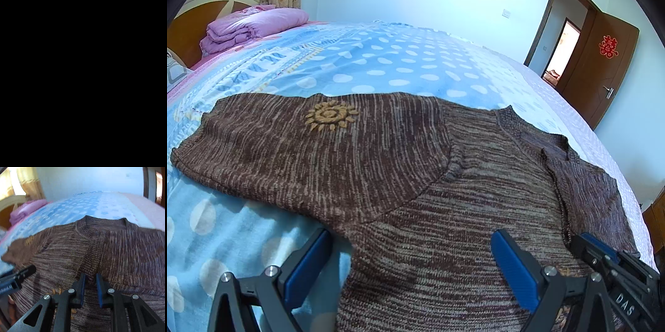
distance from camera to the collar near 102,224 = 0.219 m.
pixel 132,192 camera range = 1.351 m.
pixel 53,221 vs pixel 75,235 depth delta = 0.139 m.
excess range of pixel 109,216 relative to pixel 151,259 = 0.151 m.
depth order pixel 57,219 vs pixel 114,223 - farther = Pixel 57,219.
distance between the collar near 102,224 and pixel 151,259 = 0.160 m.
